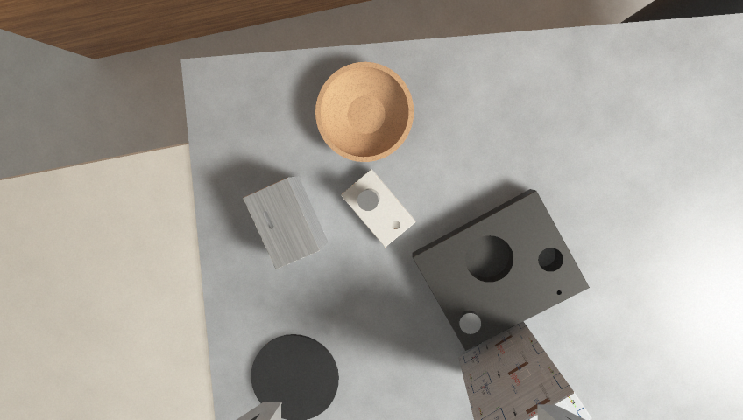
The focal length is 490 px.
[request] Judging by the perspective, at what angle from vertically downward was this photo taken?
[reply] ~7 degrees
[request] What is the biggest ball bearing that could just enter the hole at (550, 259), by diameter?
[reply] ~2cm
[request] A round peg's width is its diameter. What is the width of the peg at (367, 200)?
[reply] ~2cm
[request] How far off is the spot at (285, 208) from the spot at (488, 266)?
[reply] ~20cm
